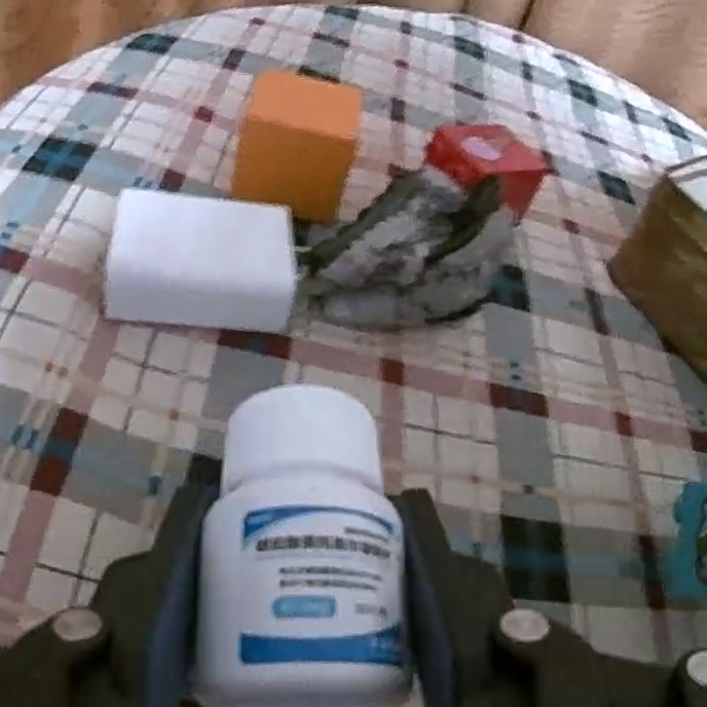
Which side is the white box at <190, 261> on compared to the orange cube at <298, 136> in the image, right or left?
left
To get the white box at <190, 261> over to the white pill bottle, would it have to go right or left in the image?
right
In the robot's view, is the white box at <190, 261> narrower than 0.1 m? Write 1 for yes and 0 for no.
1
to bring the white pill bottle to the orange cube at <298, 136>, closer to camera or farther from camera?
farther
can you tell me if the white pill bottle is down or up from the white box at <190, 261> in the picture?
down
